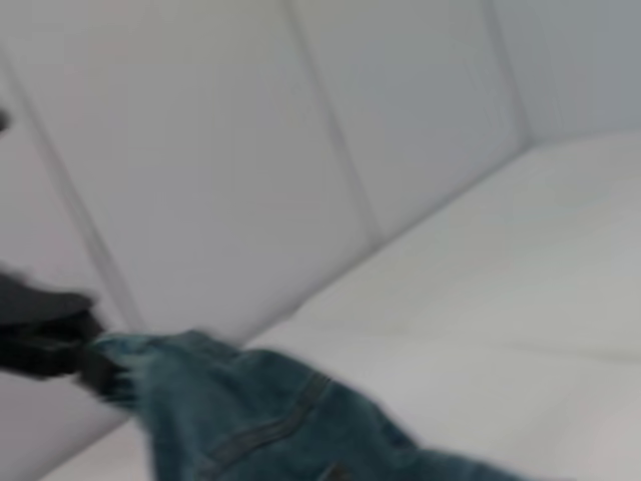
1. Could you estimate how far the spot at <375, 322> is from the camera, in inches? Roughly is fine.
27 in.
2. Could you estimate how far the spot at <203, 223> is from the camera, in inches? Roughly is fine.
32 in.
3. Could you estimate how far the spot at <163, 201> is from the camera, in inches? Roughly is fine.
31 in.
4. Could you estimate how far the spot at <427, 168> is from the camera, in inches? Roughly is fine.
39 in.
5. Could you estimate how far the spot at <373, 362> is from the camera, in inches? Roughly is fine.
24 in.
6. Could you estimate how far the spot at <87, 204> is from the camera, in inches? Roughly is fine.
29 in.
